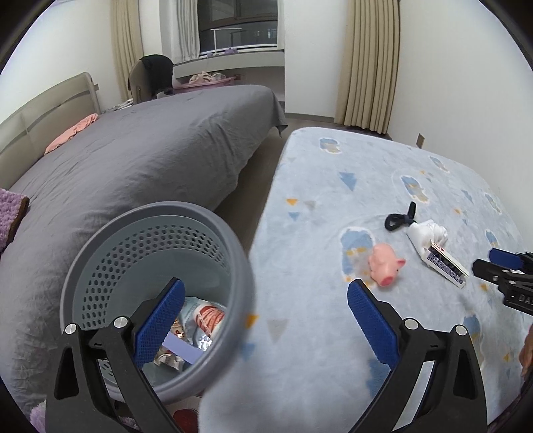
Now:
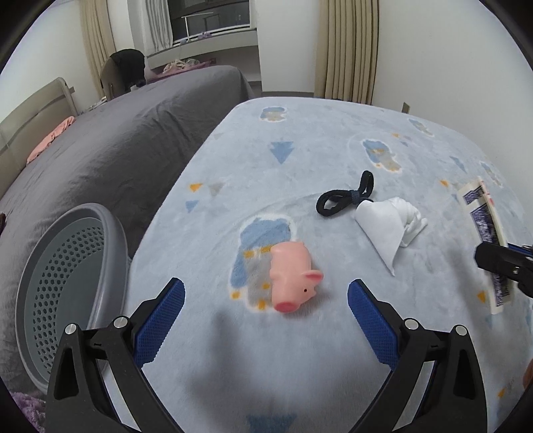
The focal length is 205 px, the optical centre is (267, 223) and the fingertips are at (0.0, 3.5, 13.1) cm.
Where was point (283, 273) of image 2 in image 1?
[386, 260]
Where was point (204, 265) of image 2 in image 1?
[321, 260]
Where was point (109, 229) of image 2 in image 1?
[224, 227]
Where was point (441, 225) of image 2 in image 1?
[456, 240]
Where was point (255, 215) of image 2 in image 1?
[346, 227]
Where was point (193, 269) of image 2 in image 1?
[313, 263]
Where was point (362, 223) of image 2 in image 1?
[411, 236]
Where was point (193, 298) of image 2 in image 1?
[319, 283]
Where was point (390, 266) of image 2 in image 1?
[428, 265]
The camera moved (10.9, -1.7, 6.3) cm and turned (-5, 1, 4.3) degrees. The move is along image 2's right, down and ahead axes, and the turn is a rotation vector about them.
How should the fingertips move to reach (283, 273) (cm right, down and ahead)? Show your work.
Match in image 1: (386, 260)
Lens distortion: too large to triangulate
Estimated depth ≈ 12.0 cm
Right of the camera = (x - centre x) · depth / focal length = (283 - 267) · 12.0 / 205 = 0.9 cm
Down from the camera = (y - centre y) · depth / focal length = (273 - 223) · 12.0 / 205 = 2.9 cm
Offset = (right, down, depth) - fingertips = (0.9, 2.9, 12.0) - (0.0, 3.5, 13.1) = (0.9, -0.6, -1.1) cm
Would the fingertips close on that exact spot? yes
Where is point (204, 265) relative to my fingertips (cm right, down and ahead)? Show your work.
Match in image 1: (321, 260)
Lens distortion: small
Corrected for the turn = (321, 260) rotated by (5, -1, -4.3) degrees = (319, 238)
Parallax in x = 319 - 204 = 115 px
Pixels from centre = 319 - 267 = 52 px
Depth = (focal length · move right - pixels from centre · move ahead) / parallax = (205 · 10.9 - 52 · 6.3) / 115 = (2234.5 - 327.6) / 115 = 1906.9 / 115 = 16.6 cm
Right of the camera ≈ -5.3 cm
Down from the camera ≈ 3.6 cm
Offset = (right, down, depth) - fingertips = (-5.3, 3.6, 16.6) - (0.0, 3.5, 13.1) = (-5.3, 0.1, 3.5) cm
Would the fingertips close on that exact spot? no
